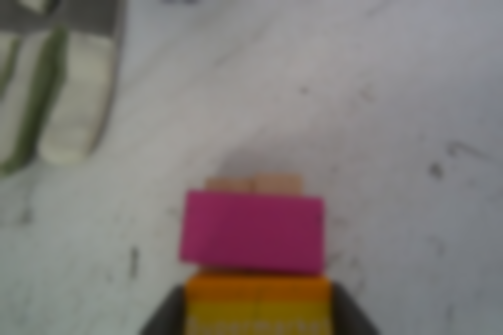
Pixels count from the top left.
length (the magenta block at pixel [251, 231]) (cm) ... 6.0
